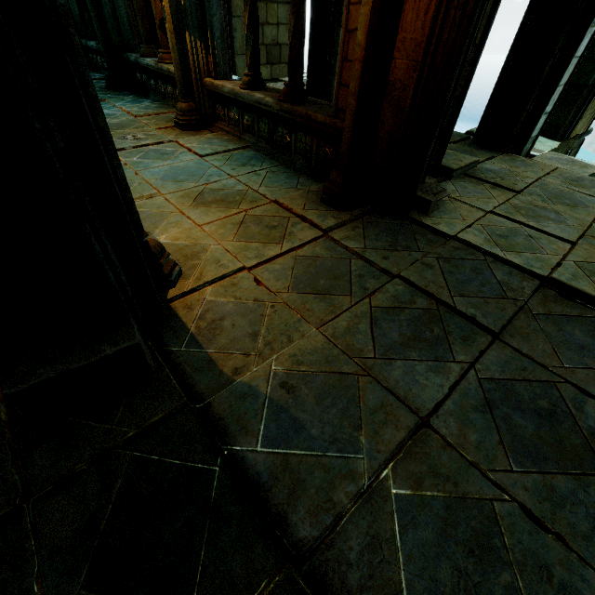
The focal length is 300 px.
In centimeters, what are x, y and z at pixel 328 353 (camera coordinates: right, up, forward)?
(21, -38, 200)

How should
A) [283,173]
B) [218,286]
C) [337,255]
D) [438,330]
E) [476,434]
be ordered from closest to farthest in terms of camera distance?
1. [476,434]
2. [438,330]
3. [218,286]
4. [337,255]
5. [283,173]

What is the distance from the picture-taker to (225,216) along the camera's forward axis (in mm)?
3344

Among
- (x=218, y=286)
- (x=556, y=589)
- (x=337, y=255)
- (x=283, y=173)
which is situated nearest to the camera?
(x=556, y=589)

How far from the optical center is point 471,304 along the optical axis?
7.98ft

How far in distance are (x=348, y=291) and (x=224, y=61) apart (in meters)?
4.84

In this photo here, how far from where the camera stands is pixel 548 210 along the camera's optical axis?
12.2 ft

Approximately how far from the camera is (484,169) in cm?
462

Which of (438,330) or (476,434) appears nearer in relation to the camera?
(476,434)

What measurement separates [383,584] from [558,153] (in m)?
7.38

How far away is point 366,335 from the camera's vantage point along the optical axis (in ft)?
7.18

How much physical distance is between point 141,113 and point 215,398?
6.74m

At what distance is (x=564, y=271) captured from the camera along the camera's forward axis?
2.75 metres

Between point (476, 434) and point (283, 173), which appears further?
point (283, 173)

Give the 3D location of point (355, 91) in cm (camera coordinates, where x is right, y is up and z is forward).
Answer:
(56, 197, 284)

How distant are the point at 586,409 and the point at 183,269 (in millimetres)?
3020

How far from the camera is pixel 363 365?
2.00 meters

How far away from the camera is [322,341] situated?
2072mm

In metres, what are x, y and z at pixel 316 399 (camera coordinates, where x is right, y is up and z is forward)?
(0.11, -0.60, 1.76)

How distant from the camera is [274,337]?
6.98 feet

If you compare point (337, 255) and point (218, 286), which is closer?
point (218, 286)

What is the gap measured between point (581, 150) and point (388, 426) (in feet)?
252

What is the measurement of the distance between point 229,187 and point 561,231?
3941 millimetres
